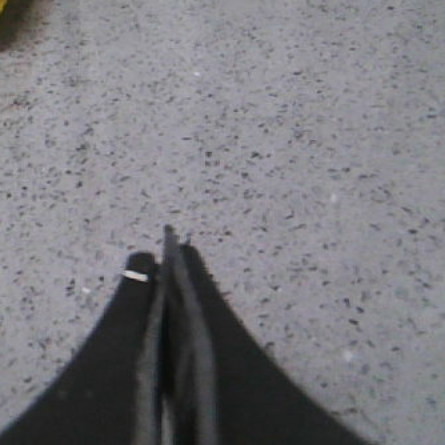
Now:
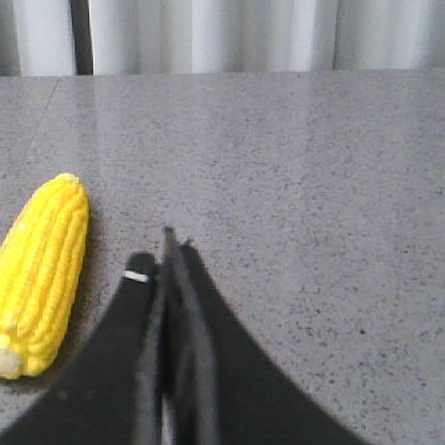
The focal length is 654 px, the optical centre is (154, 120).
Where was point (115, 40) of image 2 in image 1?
out of view
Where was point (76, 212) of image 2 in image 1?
out of view
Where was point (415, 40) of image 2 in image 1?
out of view
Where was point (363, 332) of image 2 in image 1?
[391, 8]
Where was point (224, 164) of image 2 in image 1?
out of view
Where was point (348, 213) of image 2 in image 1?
out of view
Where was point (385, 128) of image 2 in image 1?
out of view
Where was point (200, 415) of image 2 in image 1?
on the gripper
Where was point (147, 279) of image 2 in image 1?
on the gripper
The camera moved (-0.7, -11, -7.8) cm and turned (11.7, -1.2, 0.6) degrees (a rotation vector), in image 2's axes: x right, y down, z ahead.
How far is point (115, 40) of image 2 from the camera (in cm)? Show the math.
In image 1: out of view, so can't triangulate
Estimated depth ≈ 76.5 cm
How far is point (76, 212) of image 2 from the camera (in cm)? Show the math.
In image 1: out of view, so can't triangulate
Estimated depth ≈ 42.7 cm
